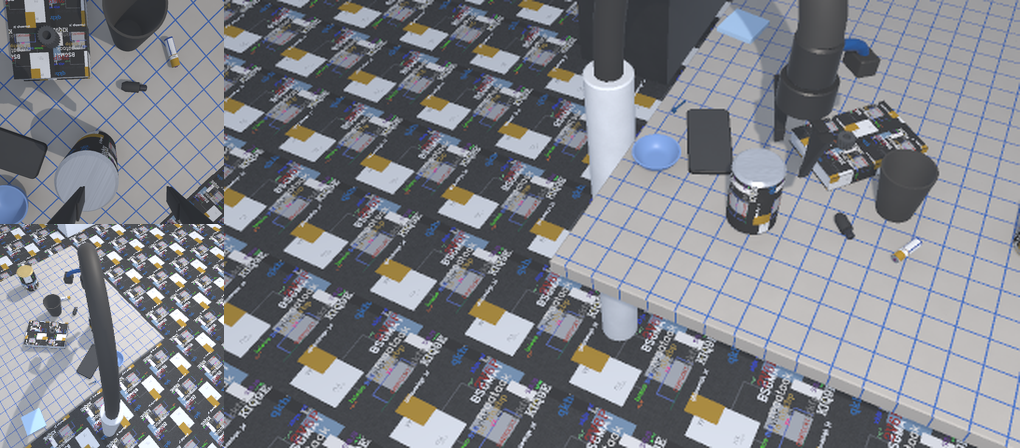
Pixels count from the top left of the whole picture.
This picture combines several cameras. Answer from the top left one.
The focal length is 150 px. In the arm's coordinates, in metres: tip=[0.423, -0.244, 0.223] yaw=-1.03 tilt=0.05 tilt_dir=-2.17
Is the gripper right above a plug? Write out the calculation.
Plug: at (133, 86)
Going straight down, the gripper lands at: (117, 139)
Offset right in the image ≈ 0.024 m
Offset up in the image ≈ 0.096 m
Image right, in the arm's axes = (cos(yaw), sin(yaw)) = (cos(-1.03), sin(-1.03)) = (0.515, -0.857)
Image up, in the arm's axes = (-sin(yaw), cos(yaw)) = (0.857, 0.515)
Move = offset right * image right + offset up * image up = 0.024 * (0.515, -0.857) + 0.096 * (0.857, 0.515) = (0.095, 0.029) m
New position = tip + move = (0.423, -0.244) + (0.095, 0.029) = (0.518, -0.215) m
Distance to move = sqrt(0.095^2 + 0.029^2) = 0.099 m
Lined up (within 0.02 m)? 0.099 >= 0.02, so no
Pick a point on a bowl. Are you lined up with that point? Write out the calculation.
Bowl: at (5, 205)
Going straight down, the gripper lands at: (117, 139)
Offset right in the image ≈ -0.208 m
Offset up in the image ≈ -0.123 m
Image right, in the arm's axes = (cos(yaw), sin(yaw)) = (cos(-1.03), sin(-1.03)) = (0.515, -0.857)
Image up, in the arm's axes = (-sin(yaw), cos(yaw)) = (0.857, 0.515)
Move = offset right * image right + offset up * image up = -0.208 * (0.515, -0.857) + (-0.123) * (0.857, 0.515) = (-0.213, 0.115) m
New position = tip + move = (0.423, -0.244) + (-0.213, 0.115) = (0.210, -0.129) m
Distance to move = sqrt((-0.213)^2 + 0.115^2) = 0.242 m
Lined up (within 0.02 m)? 0.242 >= 0.02, so no
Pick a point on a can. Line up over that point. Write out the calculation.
Can: at (89, 171)
Going straight down, the gripper lands at: (117, 139)
Offset right in the image ≈ -0.036 m
Offset up in the image ≈ -0.004 m
Image right, in the arm's axes = (cos(yaw), sin(yaw)) = (cos(-1.03), sin(-1.03)) = (0.515, -0.857)
Image up, in the arm's axes = (-sin(yaw), cos(yaw)) = (0.857, 0.515)
Move = offset right * image right + offset up * image up = -0.036 * (0.515, -0.857) + (-0.004) * (0.857, 0.515) = (-0.022, 0.029) m
New position = tip + move = (0.423, -0.244) + (-0.022, 0.029) = (0.401, -0.215) m
Distance to move = sqrt((-0.022)^2 + 0.029^2) = 0.036 m
Lined up before moving (within 0.02 m)? 0.036 >= 0.02, so no
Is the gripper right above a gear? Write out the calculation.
Gear: at (46, 35)
Going straight down, the gripper lands at: (117, 139)
Offset right in the image ≈ -0.112 m
Offset up in the image ≈ 0.170 m
Image right, in the arm's axes = (cos(yaw), sin(yaw)) = (cos(-1.03), sin(-1.03)) = (0.515, -0.857)
Image up, in the arm's axes = (-sin(yaw), cos(yaw)) = (0.857, 0.515)
Move = offset right * image right + offset up * image up = -0.112 * (0.515, -0.857) + 0.170 * (0.857, 0.515) = (0.088, 0.184) m
New position = tip + move = (0.423, -0.244) + (0.088, 0.184) = (0.511, -0.060) m
Distance to move = sqrt(0.088^2 + 0.184^2) = 0.204 m
Lined up (within 0.02 m)? 0.204 >= 0.02, so no
